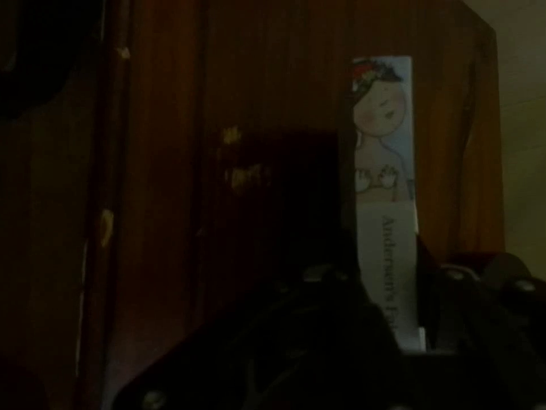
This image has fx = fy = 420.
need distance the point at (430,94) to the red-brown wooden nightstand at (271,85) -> 163 millimeters or so.
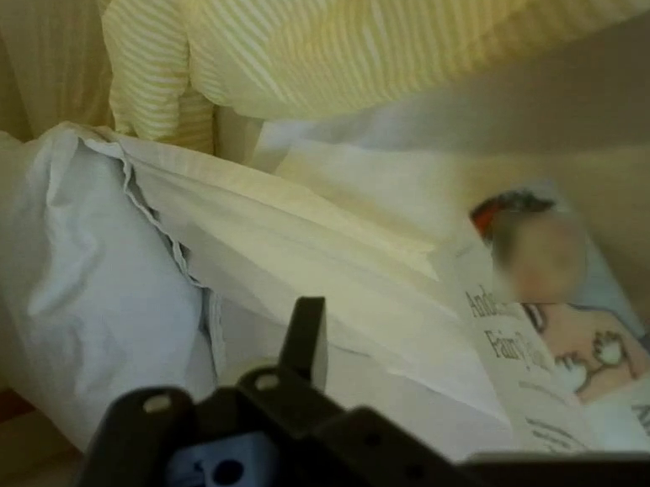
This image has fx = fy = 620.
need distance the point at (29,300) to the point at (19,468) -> 831 millimeters or so.
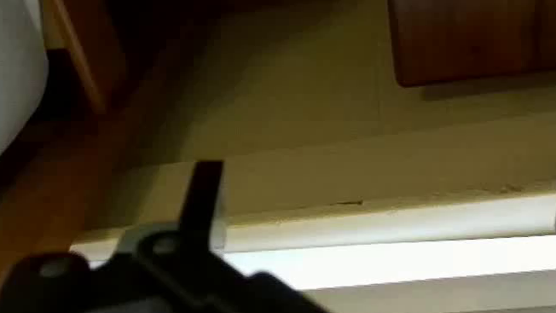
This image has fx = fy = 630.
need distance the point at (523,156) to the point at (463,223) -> 96 millimeters or so.
